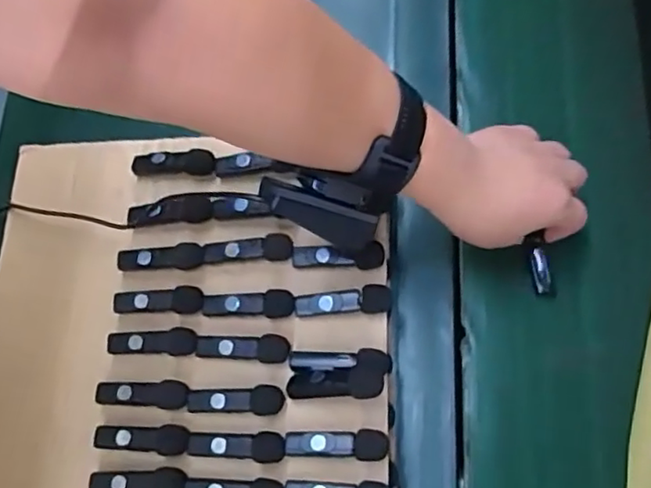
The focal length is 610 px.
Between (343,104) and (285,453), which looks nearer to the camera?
(343,104)

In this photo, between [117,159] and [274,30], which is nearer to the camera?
[274,30]

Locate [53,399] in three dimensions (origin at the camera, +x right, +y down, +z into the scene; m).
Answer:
(-0.196, 0.112, 0.441)

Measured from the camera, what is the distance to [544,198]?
39.2 cm

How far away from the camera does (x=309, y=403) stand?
0.407 m

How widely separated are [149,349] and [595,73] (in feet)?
1.322

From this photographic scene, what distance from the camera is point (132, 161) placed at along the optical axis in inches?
19.00

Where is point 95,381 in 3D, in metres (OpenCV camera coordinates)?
(-0.162, 0.097, 0.431)

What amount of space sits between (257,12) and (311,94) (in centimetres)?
4.7

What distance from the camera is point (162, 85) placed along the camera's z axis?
0.854ft

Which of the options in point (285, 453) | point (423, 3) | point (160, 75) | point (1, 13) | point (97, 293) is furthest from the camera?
point (423, 3)

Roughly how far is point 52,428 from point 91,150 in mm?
215

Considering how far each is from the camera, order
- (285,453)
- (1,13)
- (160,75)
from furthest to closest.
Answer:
(285,453) > (160,75) > (1,13)

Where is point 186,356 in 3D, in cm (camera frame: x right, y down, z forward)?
(-9.6, 7.8, 42.4)

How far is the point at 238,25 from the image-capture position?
25.8 centimetres

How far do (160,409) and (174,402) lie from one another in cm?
1.1

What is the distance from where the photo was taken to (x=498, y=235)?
1.338 ft

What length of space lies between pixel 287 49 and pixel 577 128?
29.8 cm

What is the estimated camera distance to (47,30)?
214mm

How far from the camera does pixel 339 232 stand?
373 millimetres

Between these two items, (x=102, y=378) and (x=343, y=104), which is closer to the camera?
(x=343, y=104)

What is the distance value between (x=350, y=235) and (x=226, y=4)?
0.164m

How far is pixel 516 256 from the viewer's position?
472mm
